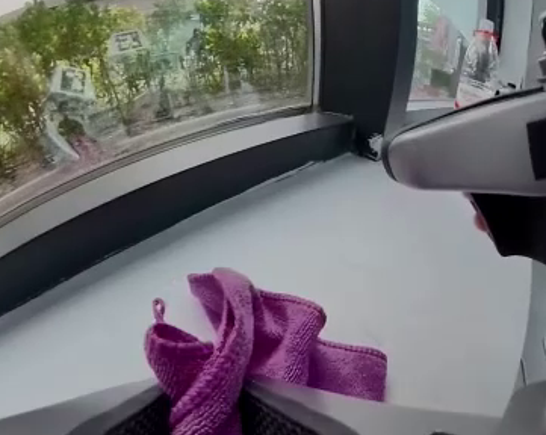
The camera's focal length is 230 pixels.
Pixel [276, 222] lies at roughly 9 inches from the camera.
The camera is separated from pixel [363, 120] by 13 inches.
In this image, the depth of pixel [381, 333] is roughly 6 inches.
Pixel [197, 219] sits 9 inches from the camera.
